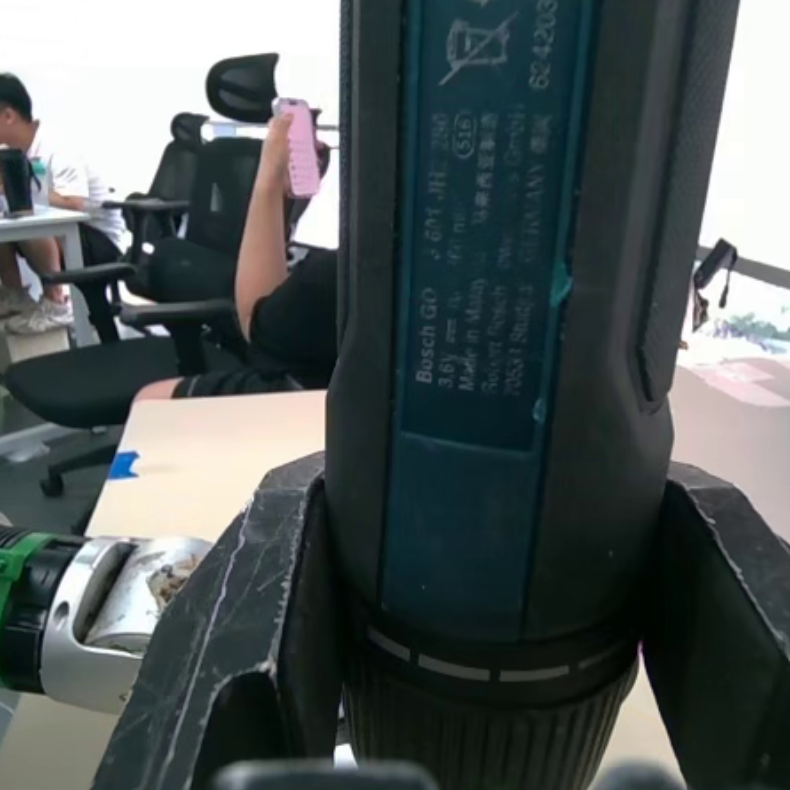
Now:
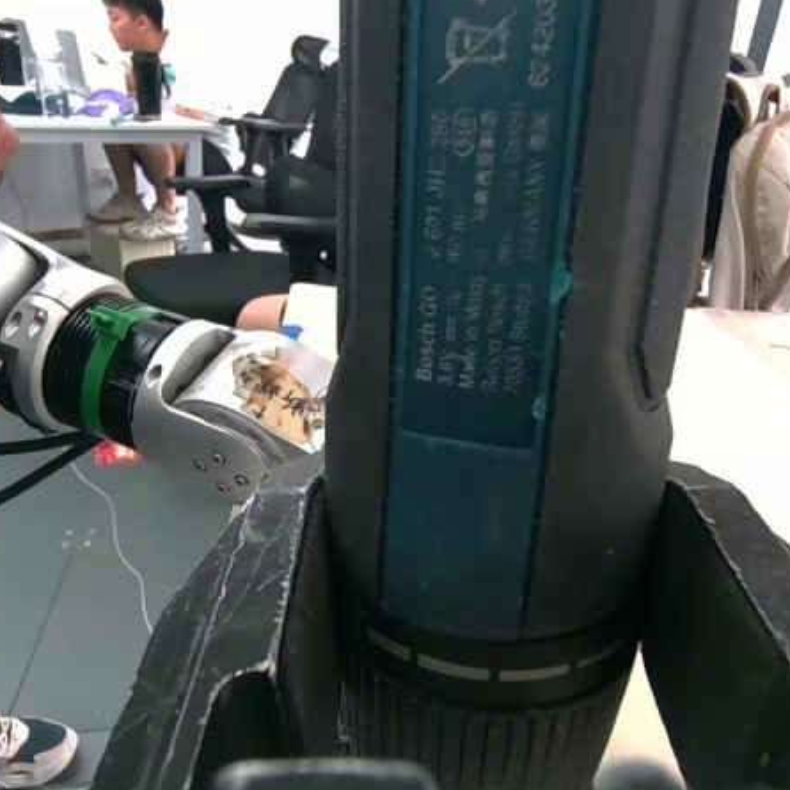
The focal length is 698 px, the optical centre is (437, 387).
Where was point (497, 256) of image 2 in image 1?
moved
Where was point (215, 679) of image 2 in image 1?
on the gripper
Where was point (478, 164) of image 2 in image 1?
moved
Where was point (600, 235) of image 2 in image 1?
on the gripper
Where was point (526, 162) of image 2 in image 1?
moved
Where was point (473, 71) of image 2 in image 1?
moved
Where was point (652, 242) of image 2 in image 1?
on the gripper
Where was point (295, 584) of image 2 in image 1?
on the gripper
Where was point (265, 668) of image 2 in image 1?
on the gripper
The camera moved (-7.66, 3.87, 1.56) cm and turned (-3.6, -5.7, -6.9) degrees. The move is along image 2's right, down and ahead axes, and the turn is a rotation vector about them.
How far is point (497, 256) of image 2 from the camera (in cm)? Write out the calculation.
In image 1: it moved, so can't triangulate
Depth by eye ≈ 5.9 cm
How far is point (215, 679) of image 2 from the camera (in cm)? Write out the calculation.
In image 1: it moves with the camera, so can't triangulate
Depth by eye ≈ 5.6 cm
